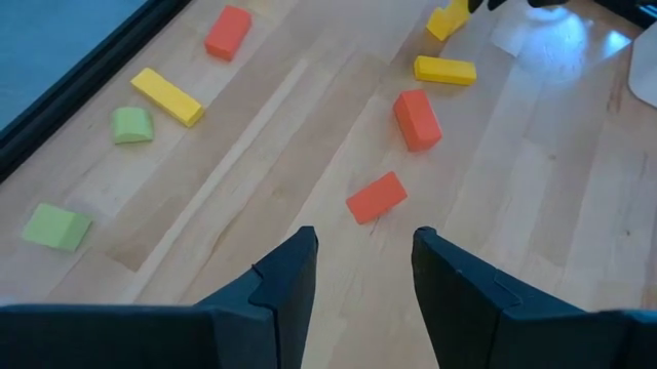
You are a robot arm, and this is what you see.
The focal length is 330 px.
1. If one arm comes in from the left edge of the photo and another from the right, which arm is farther from the light green block located at 55,229, left or right?
right
2. If a marble started at the light green block located at 55,229 and rolled straight toward the left edge of the photo, would it cross the photo's centre line?
no
3. Should a rope on the yellow block located at 149,82 be pulled rightwards to centre it in the frame?
yes
